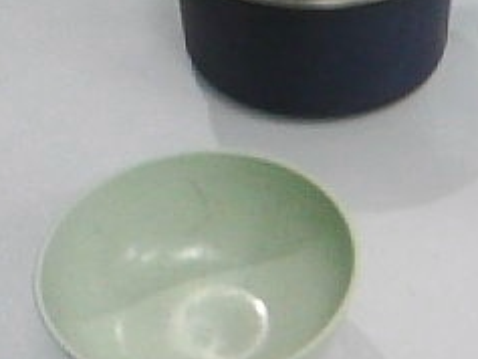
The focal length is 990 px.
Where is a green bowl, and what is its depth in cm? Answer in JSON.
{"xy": [198, 271], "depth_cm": 49.4}
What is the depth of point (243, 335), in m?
0.47
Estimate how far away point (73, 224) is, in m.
0.45
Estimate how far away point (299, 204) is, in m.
0.47
